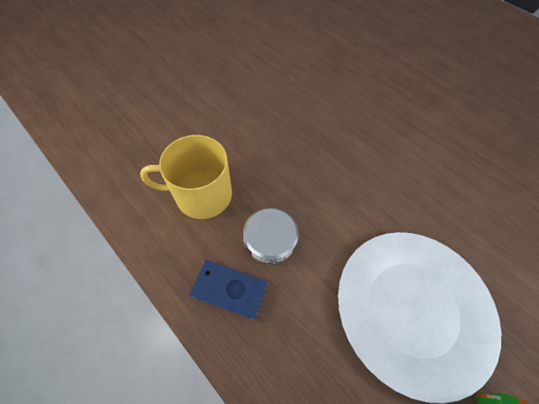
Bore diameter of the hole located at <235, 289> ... 3 cm
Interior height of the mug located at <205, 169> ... 9 cm
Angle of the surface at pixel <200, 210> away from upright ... 0°
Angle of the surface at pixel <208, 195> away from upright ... 0°
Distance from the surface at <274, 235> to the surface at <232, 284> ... 10 cm
